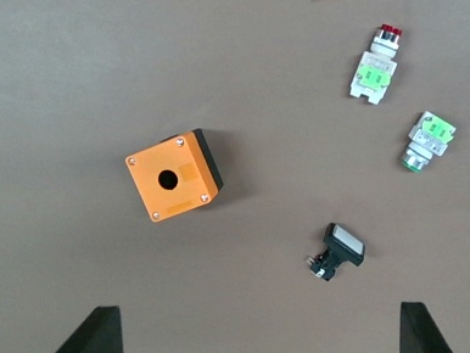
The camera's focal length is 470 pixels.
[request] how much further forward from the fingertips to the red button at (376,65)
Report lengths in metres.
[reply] 0.347 metres
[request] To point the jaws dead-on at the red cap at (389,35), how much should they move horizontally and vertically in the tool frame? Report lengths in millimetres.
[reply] right: 111 millimetres / up: 139 millimetres
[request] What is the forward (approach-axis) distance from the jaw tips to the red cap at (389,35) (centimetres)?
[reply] 34.9 centimetres
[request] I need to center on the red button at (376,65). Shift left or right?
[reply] right
